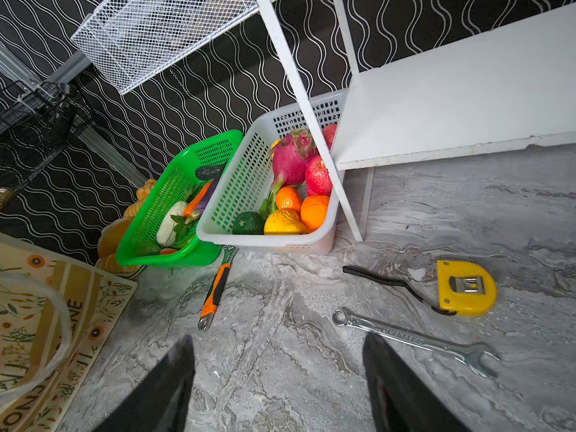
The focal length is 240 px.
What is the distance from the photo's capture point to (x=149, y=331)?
488mm

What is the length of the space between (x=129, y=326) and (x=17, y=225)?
405 millimetres

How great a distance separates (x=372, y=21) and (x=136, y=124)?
2.210 ft

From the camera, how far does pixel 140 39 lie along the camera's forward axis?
381 mm

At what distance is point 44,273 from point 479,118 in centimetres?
69.7

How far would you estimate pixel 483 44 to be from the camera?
0.293m

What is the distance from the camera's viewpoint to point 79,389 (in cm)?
48.0

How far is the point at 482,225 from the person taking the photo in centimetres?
33.7

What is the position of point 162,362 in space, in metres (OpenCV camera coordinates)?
(-0.040, 0.044, 0.077)

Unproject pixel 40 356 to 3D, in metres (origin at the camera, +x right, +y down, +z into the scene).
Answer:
(-0.443, 0.235, 0.421)

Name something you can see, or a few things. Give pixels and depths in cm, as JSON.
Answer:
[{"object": "tape measure", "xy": [466, 288], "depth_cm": 28.4}]

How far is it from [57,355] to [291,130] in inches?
25.25

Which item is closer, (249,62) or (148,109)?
(249,62)

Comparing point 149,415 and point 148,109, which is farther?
point 148,109

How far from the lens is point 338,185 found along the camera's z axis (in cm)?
31.2

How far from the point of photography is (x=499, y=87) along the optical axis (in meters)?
0.246

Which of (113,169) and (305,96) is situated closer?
(305,96)

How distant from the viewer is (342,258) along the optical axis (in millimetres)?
398
